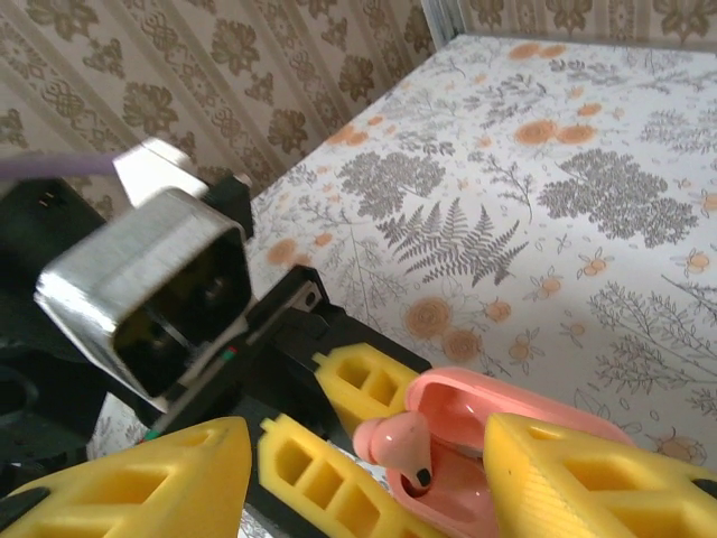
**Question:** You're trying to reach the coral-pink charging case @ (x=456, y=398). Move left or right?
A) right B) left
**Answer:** A

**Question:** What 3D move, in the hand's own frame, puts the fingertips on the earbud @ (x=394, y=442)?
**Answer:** Right: 0.8cm / down: 1.7cm / forward: 1.4cm

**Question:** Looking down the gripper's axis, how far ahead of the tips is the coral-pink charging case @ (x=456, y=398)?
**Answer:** 2.3cm

